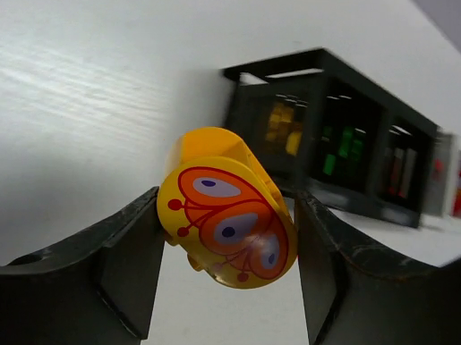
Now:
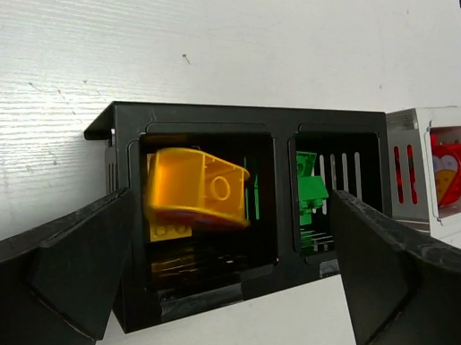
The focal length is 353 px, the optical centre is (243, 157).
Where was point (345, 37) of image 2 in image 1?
[396, 74]
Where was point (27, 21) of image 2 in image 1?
out of view
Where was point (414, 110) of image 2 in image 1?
[454, 135]
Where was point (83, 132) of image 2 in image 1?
[222, 71]
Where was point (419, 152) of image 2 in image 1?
[448, 165]
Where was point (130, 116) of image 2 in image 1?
[327, 61]
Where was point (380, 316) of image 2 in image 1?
on the gripper
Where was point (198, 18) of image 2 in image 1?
[312, 20]
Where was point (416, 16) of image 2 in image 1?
[443, 79]
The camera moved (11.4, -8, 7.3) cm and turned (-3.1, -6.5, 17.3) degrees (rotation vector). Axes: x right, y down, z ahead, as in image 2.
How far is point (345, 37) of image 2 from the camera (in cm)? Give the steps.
Match in image 1: (396, 74)
Lens distortion: small
With the camera's turn undone = (396, 74) rotated by (3.1, 6.5, -17.3) degrees = (411, -3)
Shift in x = 411 - 345 = 66 px
Pixels from centre = 411 - 243 = 168 px
Depth = (focal length * move right - pixels from centre * move ahead) / shift = (353 * 11.4 - 168 * 7.3) / 66 = (4024.2 - 1226.4) / 66 = 2797.8 / 66 = 42.4 cm
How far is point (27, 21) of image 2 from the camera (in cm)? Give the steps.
Match in image 1: out of view, so can't triangulate
Depth by eye ~ 25.6 cm
